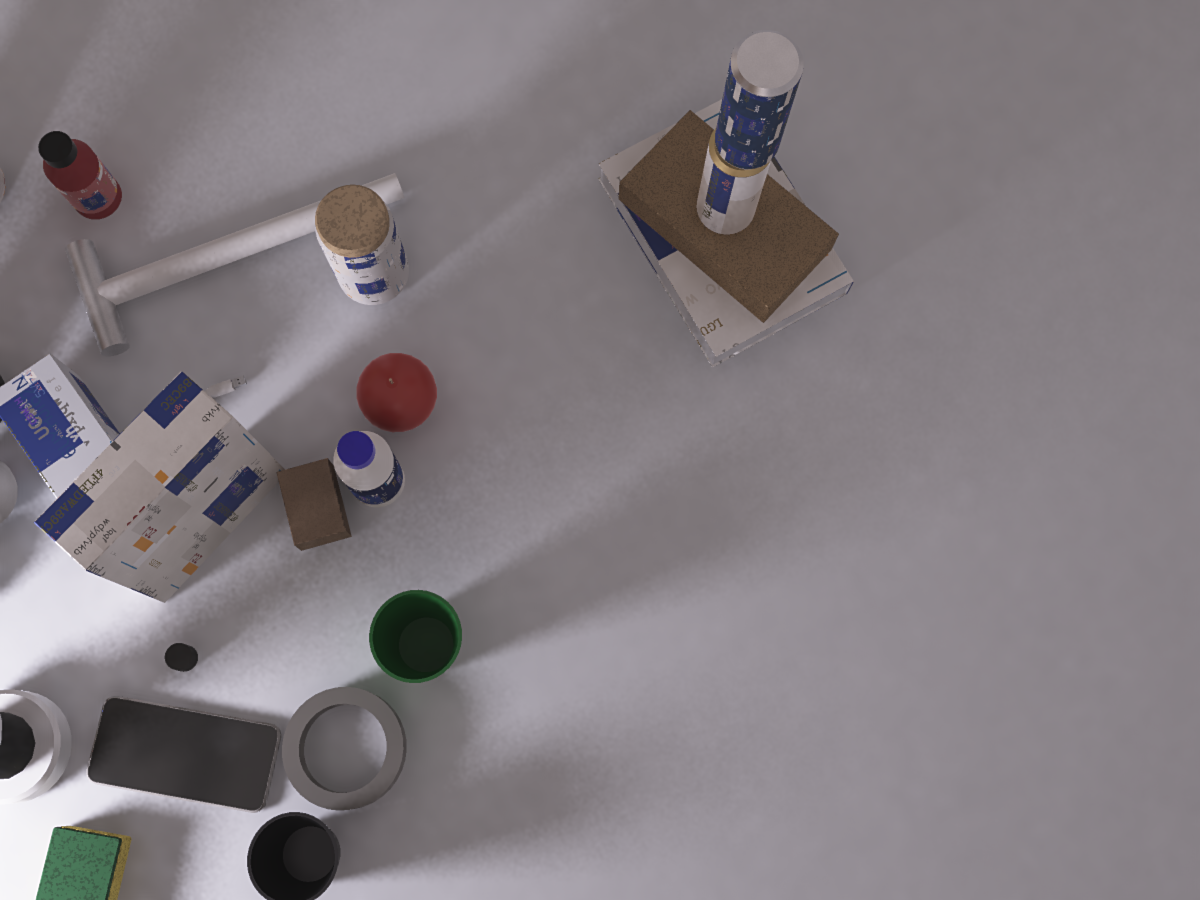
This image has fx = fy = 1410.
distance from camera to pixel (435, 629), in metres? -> About 1.26 m.
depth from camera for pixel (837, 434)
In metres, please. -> I'd estimate 1.31 m.
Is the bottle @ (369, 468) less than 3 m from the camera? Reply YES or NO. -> YES
